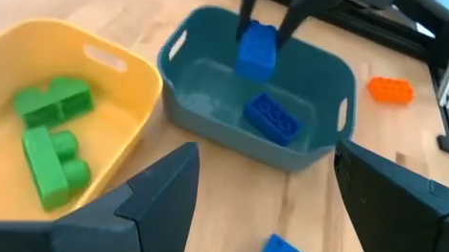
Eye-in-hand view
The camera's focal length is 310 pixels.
If the green block at (59,171) were pushed to the orange studded block at (390,90), would it move closer to the viewer or farther from the viewer?
Farther.
Can you tell me which way the gripper should slide sideways to line up with the green block at (59,171)?
Left.
Taking the orange studded block at (390,90) as reference, does the green block at (59,171) lie to the right or left of it in the picture?
Left.
With respect to the green block at (59,171), does the orange studded block at (390,90) appear down or up in the frame?
Up.
